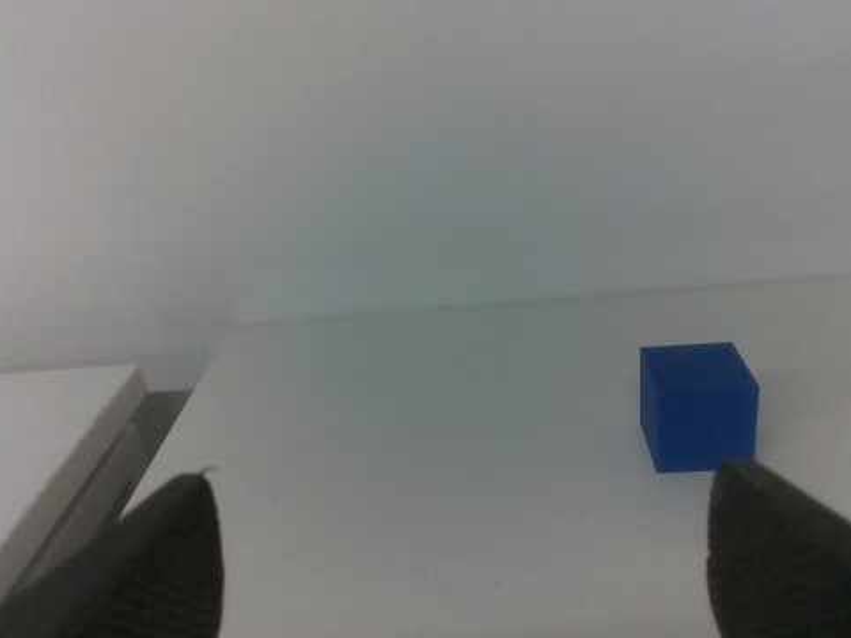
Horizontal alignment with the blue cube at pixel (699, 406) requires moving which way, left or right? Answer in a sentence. With the gripper as reference, the blue cube at pixel (699, 406) sits to the right.
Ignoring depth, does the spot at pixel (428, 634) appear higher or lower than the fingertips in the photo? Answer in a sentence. The spot at pixel (428, 634) is lower in the photo.
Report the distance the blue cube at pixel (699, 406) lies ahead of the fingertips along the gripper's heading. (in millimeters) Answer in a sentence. The fingertips would come level with the blue cube at pixel (699, 406) after a forward move of 256 millimeters.
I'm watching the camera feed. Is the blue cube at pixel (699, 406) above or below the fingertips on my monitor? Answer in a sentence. In the photo, the blue cube at pixel (699, 406) is above the fingertips.
